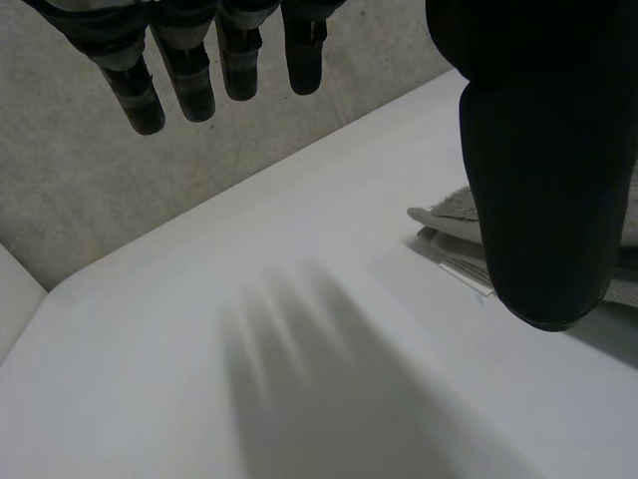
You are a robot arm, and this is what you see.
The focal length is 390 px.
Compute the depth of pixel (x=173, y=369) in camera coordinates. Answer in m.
Its depth is about 0.287m.
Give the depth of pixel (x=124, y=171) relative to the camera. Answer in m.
Close to 0.614m.
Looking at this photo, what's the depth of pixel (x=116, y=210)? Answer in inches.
24.7in.
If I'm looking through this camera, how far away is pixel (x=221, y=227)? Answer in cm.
The depth is 51.0cm.
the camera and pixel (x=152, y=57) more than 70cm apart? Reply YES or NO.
NO
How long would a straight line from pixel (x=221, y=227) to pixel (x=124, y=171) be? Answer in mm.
Just about 228mm.
